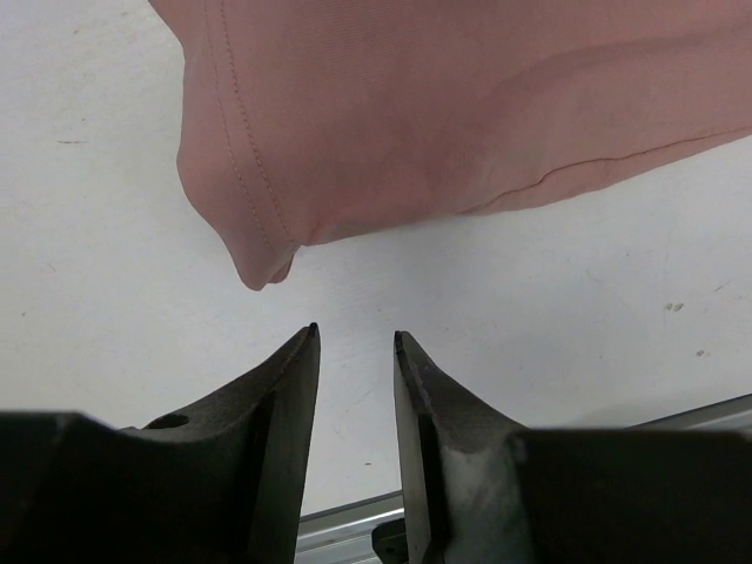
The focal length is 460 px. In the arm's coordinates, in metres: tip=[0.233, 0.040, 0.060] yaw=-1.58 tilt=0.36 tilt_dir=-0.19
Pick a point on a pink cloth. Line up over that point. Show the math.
Pink cloth: at (499, 81)
Spot straight below the gripper: (353, 261)
Gap right in the image ≈ 0.052 m
Gap up in the image ≈ 0.071 m
Image right, in the arm's axes = (cos(yaw), sin(yaw)) = (cos(-1.58), sin(-1.58)) = (-0.009, -1.000)
Image up, in the arm's axes = (-sin(yaw), cos(yaw)) = (1.000, -0.009)
Move = gap right × image right + gap up × image up = 0.052 × (-0.009, -1.000) + 0.071 × (1.000, -0.009) = (0.071, -0.053) m
Target = tip + move = (0.233, 0.040) + (0.071, -0.053) = (0.304, -0.013) m
Distance to move = √(0.071² + (-0.053)²) = 0.089 m
Already lined up (within 0.02 m)? 0.089 ≥ 0.02, so no
